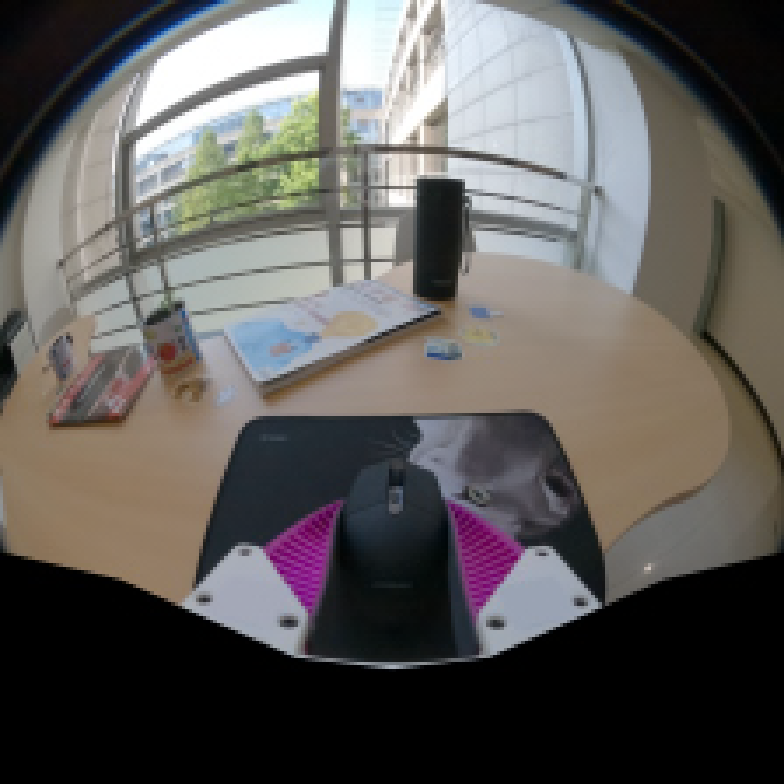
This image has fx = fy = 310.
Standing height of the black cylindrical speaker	7.8 inches
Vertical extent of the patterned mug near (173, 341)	3.3 inches
